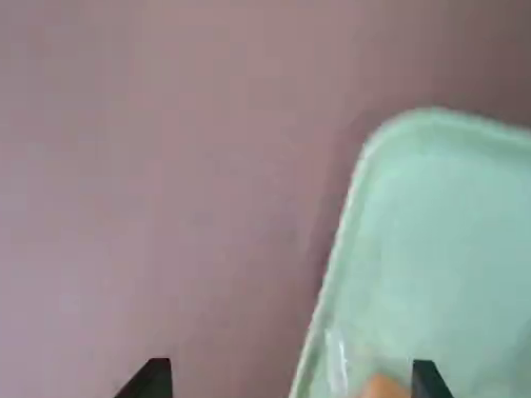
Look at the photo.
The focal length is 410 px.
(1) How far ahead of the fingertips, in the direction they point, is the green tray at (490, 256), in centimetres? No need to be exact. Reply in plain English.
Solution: Along where the gripper points, the separation between its tips and the green tray at (490, 256) is 6 centimetres.
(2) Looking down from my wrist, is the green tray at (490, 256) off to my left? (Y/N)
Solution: N.
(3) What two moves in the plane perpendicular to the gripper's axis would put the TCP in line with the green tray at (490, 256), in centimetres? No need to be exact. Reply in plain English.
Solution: The alignment correction needed for the green tray at (490, 256) in gripper coordinates is 10 centimetres right and 3 centimetres up.
